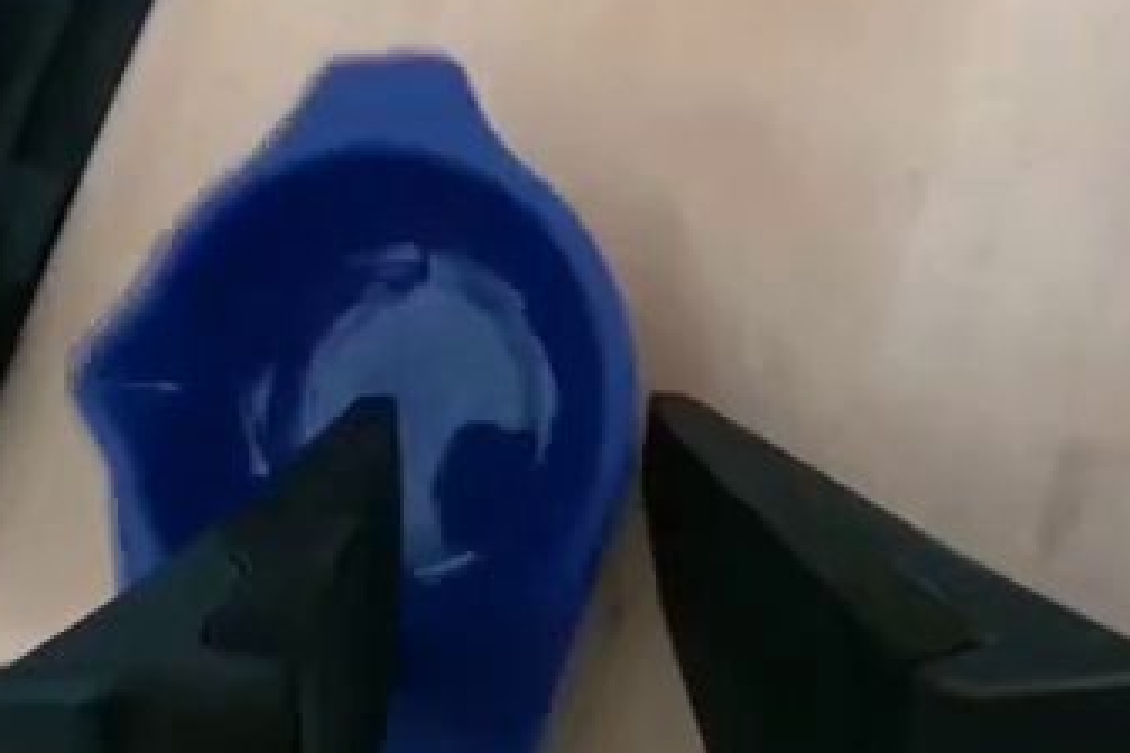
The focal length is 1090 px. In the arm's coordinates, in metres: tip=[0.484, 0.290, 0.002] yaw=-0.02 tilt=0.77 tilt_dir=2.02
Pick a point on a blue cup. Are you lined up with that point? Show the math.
Blue cup: at (371, 378)
Where the gripper would land, going straight down: (531, 428)
Offset right in the image ≈ -0.013 m
Offset up in the image ≈ 0.005 m
Image right, in the arm's axes = (cos(yaw), sin(yaw)) = (cos(-0.02), sin(-0.02)) = (1.000, -0.020)
Image up, in the arm's axes = (-sin(yaw), cos(yaw)) = (0.020, 1.000)
Move = offset right · image right + offset up · image up = -0.013 · (1.000, -0.020) + 0.005 · (0.020, 1.000) = (-0.013, 0.005) m
Goal = tip + move = (0.484, 0.290) + (-0.013, 0.005) = (0.471, 0.295) m
Distance to move = √((-0.013)² + 0.005²) = 0.014 m
Lined up (within 0.02 m)? 0.014 < 0.02, so yes
